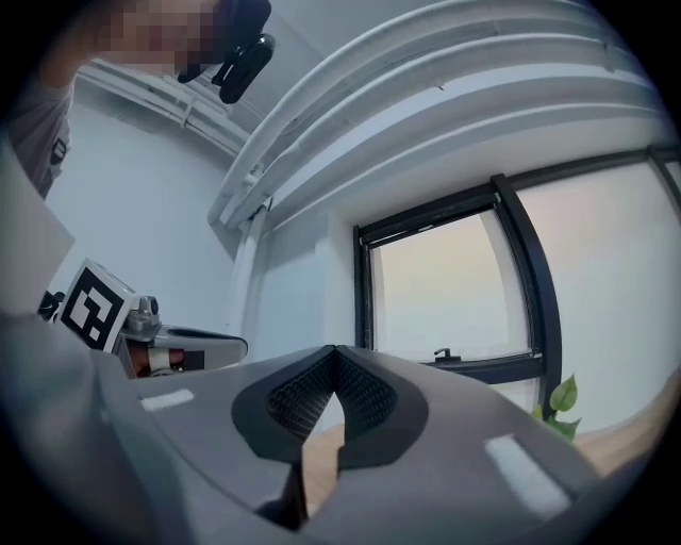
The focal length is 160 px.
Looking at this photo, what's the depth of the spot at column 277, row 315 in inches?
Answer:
38 inches
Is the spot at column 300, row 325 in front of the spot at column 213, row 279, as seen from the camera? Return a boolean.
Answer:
true
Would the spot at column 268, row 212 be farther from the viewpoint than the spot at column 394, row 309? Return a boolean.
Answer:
true
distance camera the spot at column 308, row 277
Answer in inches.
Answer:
34 inches
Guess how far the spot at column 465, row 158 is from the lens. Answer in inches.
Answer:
20 inches
